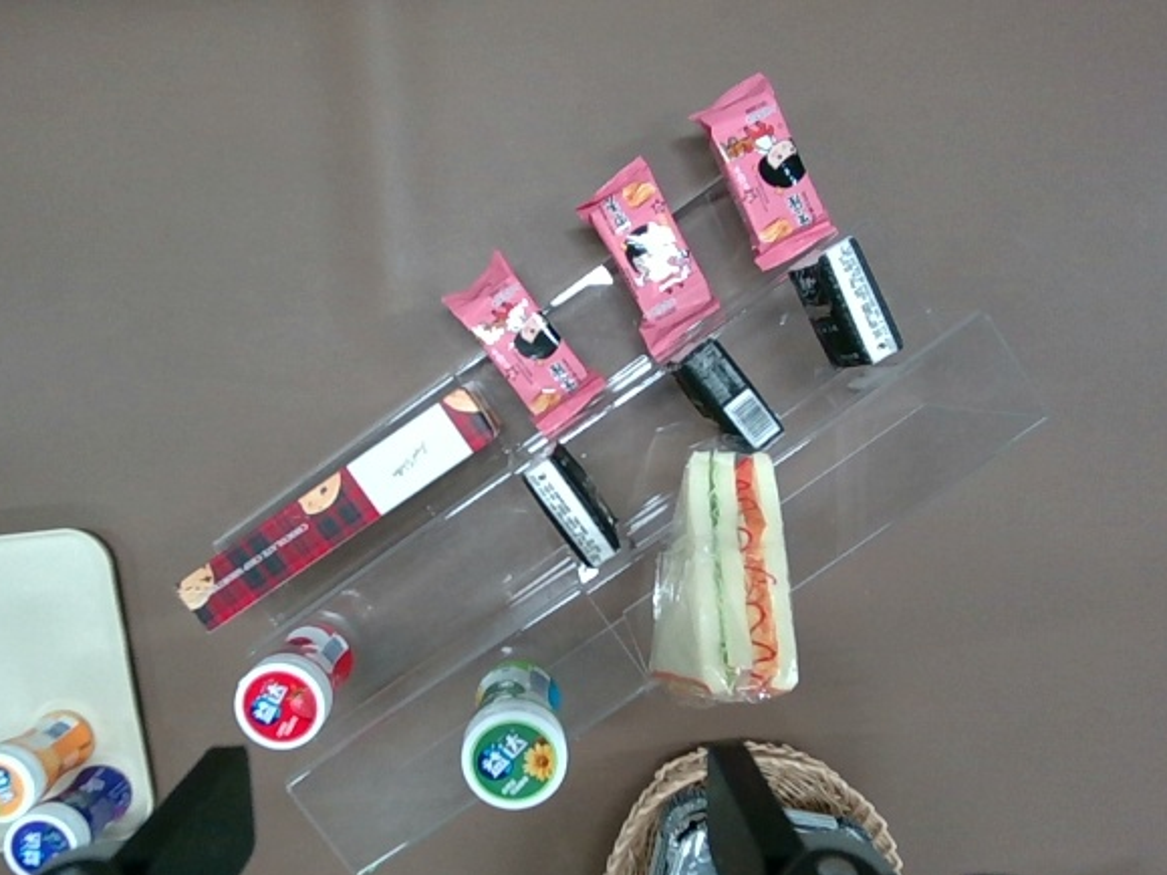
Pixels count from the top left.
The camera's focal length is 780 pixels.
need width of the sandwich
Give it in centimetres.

Around 7.2 cm

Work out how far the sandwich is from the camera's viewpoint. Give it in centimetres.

Around 40.6 cm

